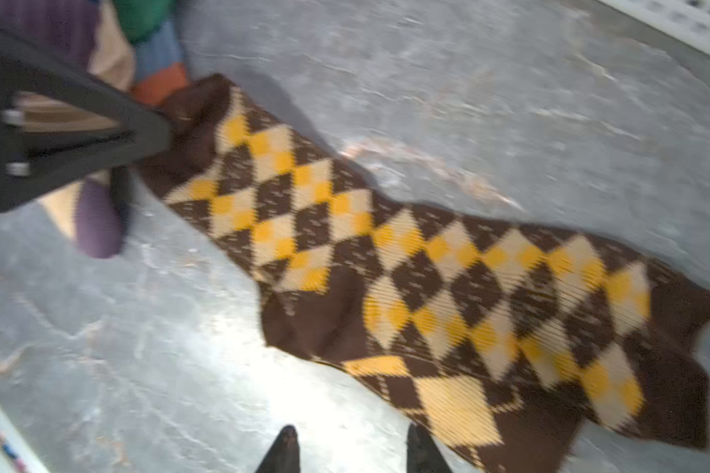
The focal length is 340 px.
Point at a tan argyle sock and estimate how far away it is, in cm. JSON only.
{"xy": [512, 330], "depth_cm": 16.6}
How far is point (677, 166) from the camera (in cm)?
16.9
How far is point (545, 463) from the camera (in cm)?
16.6
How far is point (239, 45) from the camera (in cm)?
22.2
